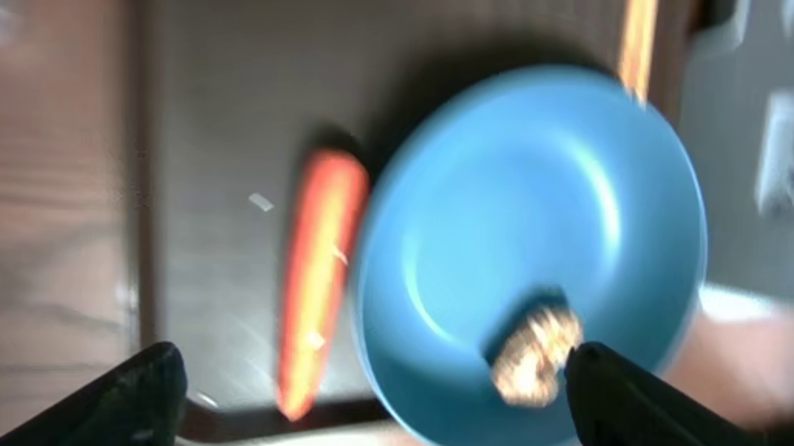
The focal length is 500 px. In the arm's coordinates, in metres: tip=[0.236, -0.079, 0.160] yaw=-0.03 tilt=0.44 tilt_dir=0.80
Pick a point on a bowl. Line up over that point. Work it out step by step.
Bowl: pixel (535, 206)
Spot straight below the gripper: (277, 214)
Error right in the picture ≈ 0.147 m
Error up in the picture ≈ 0.000 m
Picture right, in the arm's axes = (cos(yaw), sin(yaw)) = (cos(-0.03), sin(-0.03)) = (1.000, -0.030)
Picture up, in the arm's axes = (-sin(yaw), cos(yaw)) = (0.030, 1.000)
Move = error right × picture right + error up × picture up = 0.147 × (1.000, -0.030) + 0.000 × (0.030, 1.000) = (0.147, -0.004) m
Goal = tip + move = (0.236, -0.079) + (0.147, -0.004) = (0.383, -0.083) m
Distance to move = √(0.147² + (-0.004)²) = 0.147 m
Already lined up (within 0.02 m)? 0.147 ≥ 0.02, so no
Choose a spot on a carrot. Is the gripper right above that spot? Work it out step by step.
Carrot: pixel (335, 178)
Spot straight below the gripper: (277, 214)
Error right in the picture ≈ 0.024 m
Error up in the picture ≈ 0.022 m
Picture right, in the arm's axes = (cos(yaw), sin(yaw)) = (cos(-0.03), sin(-0.03)) = (1.000, -0.030)
Picture up, in the arm's axes = (-sin(yaw), cos(yaw)) = (0.030, 1.000)
Move = error right × picture right + error up × picture up = 0.024 × (1.000, -0.030) + 0.022 × (0.030, 1.000) = (0.025, 0.021) m
Goal = tip + move = (0.236, -0.079) + (0.025, 0.021) = (0.261, -0.058) m
Distance to move = √(0.025² + 0.021²) = 0.033 m
Lined up (within 0.02 m)? 0.033 ≥ 0.02, so no
